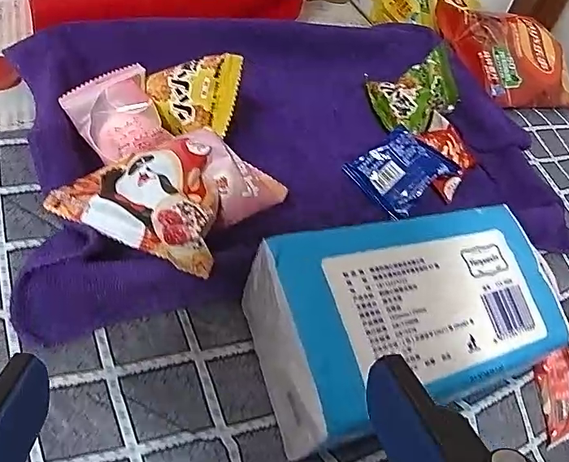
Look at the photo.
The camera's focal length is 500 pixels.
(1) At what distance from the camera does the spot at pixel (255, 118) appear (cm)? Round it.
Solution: The distance from the camera to the spot at pixel (255, 118) is 34 cm.
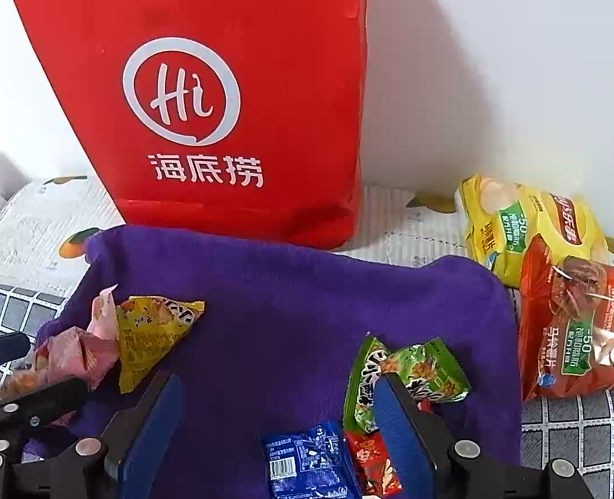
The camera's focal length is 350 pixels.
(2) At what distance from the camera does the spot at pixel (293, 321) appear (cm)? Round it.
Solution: The distance from the camera to the spot at pixel (293, 321) is 26 cm.
